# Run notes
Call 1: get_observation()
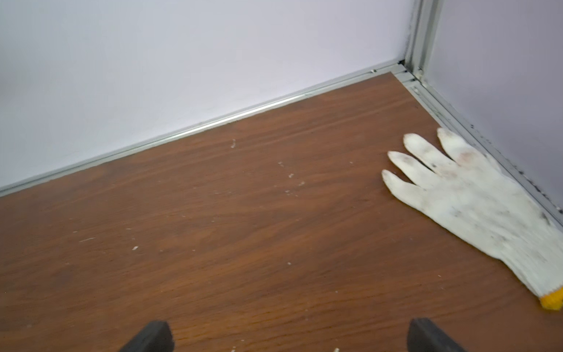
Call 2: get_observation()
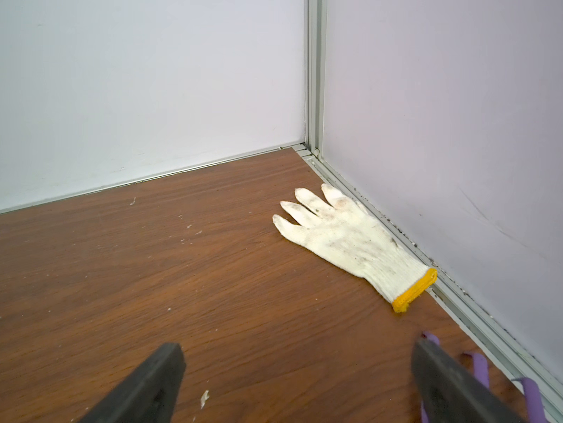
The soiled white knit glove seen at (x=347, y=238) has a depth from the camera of 31.2 cm.
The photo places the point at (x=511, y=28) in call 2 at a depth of 20.6 cm.
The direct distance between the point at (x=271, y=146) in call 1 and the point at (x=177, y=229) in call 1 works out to 18.9 cm.
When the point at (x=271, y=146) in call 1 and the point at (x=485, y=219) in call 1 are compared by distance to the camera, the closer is the point at (x=485, y=219) in call 1.
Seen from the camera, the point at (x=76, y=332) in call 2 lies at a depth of 23.6 cm.
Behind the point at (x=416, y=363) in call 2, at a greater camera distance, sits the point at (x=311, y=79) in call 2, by 42.7 cm.
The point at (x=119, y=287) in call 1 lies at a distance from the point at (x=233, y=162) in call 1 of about 22.4 cm.
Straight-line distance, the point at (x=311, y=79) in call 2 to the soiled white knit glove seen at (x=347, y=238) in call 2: 36.1 cm.
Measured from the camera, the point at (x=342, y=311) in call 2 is 24.2 cm away.
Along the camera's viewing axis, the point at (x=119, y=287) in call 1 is 29.7 cm out.
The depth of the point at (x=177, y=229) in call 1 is 33.6 cm.
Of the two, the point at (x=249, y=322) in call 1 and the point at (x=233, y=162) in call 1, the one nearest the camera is the point at (x=249, y=322) in call 1.
